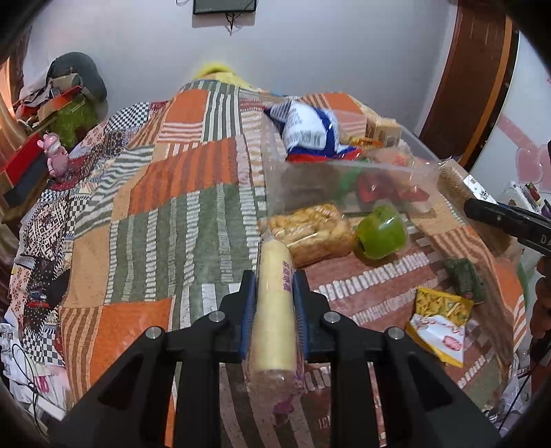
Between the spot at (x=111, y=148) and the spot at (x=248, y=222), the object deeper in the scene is the spot at (x=111, y=148).
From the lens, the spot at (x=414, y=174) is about 200 mm away.
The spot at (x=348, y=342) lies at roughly 60 mm from the camera.
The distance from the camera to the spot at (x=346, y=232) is 188 mm.
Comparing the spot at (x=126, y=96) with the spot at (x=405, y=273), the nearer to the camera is the spot at (x=405, y=273).
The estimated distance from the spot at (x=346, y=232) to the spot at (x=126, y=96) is 1688 mm.
